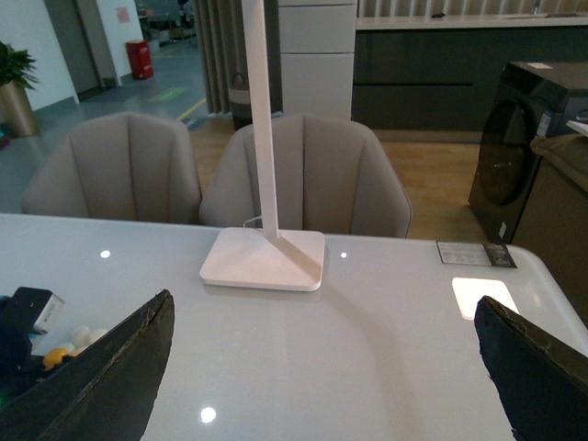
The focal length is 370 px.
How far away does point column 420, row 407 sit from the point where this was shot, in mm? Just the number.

471

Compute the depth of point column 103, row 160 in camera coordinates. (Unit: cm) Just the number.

98.6

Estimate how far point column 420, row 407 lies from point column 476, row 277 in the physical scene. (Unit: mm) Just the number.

309

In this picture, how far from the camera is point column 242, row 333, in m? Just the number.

0.577

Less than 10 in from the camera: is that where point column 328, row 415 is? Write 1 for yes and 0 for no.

0

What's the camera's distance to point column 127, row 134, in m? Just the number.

0.977

